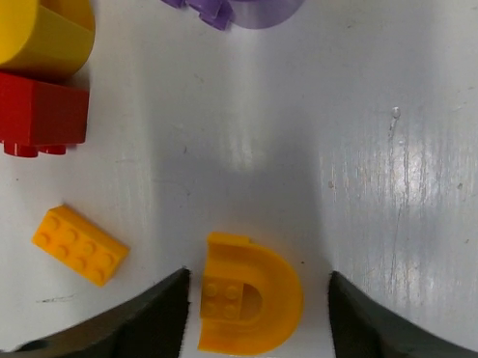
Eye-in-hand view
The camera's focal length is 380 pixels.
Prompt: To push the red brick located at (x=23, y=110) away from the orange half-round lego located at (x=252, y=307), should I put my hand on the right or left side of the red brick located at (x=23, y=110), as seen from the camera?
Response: right

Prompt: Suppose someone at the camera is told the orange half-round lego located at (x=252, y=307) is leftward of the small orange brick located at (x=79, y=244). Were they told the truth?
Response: no

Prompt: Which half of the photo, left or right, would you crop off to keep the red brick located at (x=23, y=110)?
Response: right

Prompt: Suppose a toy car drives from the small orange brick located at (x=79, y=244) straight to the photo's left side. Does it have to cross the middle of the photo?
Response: no

